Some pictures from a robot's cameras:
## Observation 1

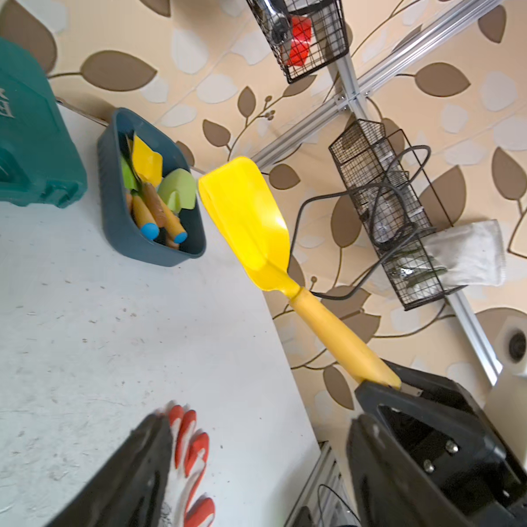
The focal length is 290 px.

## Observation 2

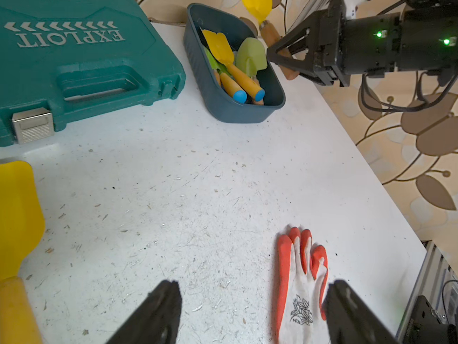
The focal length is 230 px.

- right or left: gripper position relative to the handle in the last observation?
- Right
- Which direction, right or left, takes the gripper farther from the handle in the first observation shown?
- Left
